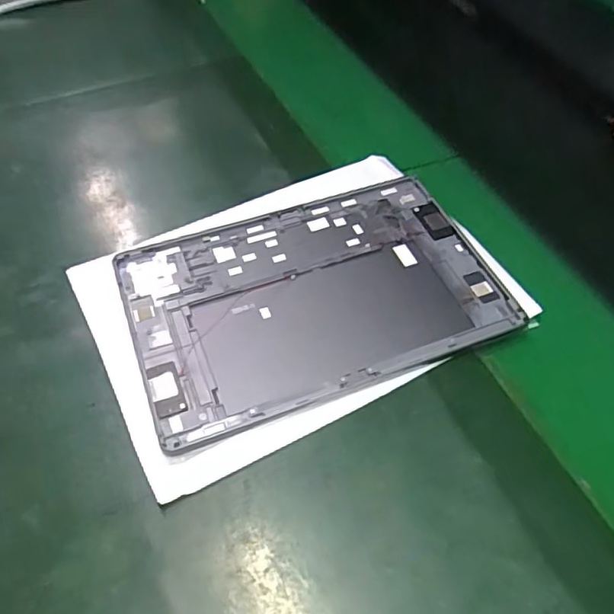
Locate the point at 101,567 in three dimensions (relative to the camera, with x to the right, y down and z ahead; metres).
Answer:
(-0.108, 0.137, 0.297)

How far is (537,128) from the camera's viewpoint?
64.2cm

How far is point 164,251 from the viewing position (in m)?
0.429

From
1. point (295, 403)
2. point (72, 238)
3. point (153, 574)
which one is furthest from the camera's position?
point (72, 238)

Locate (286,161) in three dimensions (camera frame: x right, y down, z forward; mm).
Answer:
(-18, -131, 508)

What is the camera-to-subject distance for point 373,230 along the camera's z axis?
0.450 m

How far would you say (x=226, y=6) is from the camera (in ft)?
2.562

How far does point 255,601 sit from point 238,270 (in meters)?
0.224

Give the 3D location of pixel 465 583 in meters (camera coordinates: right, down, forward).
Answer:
(0.083, 0.145, 0.297)

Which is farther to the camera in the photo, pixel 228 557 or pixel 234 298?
pixel 234 298

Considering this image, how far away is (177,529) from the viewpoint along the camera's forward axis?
308 mm

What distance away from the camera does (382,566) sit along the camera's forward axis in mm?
301

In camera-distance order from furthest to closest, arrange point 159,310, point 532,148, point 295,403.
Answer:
1. point 532,148
2. point 159,310
3. point 295,403

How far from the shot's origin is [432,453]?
34.2cm

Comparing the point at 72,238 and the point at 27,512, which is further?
the point at 72,238

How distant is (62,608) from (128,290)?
0.667ft

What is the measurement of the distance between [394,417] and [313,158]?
264mm

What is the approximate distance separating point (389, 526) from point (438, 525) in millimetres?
27

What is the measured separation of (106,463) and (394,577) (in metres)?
0.174

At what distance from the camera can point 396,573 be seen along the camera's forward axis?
0.982 feet

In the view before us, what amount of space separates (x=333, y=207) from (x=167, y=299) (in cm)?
15.4

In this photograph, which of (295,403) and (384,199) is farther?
(384,199)

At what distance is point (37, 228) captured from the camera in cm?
44.4
